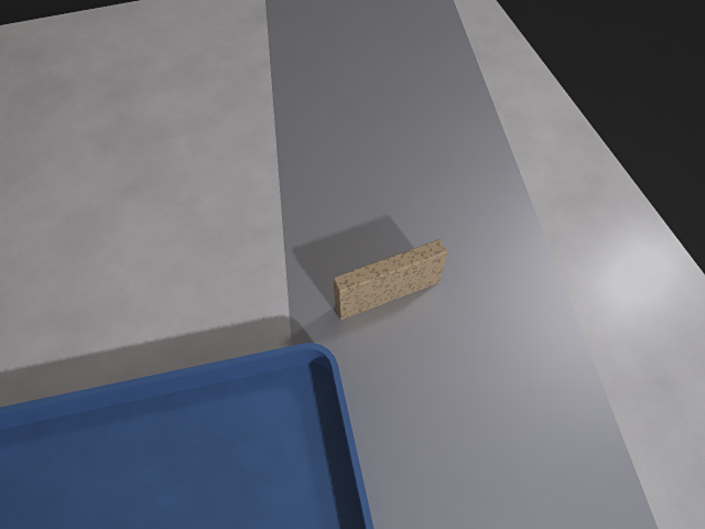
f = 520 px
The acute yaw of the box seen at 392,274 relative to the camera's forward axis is 68°.
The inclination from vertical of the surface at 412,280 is 0°.
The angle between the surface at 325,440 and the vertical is 90°.
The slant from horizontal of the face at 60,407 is 89°.
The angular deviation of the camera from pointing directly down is 31°.
